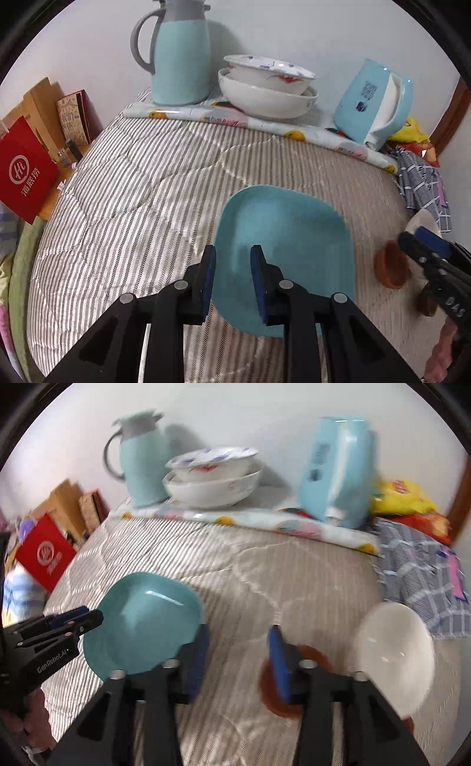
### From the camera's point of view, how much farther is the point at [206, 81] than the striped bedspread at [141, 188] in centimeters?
9.5 centimetres

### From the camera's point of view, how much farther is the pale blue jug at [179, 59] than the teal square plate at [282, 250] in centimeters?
6.0 centimetres

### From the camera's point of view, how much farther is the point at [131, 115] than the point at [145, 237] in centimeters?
10.0 centimetres

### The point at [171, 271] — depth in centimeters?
16.6 centimetres

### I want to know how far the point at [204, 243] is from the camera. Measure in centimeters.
18.6 centimetres

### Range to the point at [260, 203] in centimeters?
18.7 centimetres

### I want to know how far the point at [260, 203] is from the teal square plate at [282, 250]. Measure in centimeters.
5.5 centimetres

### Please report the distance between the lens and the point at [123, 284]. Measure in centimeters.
15.0 centimetres

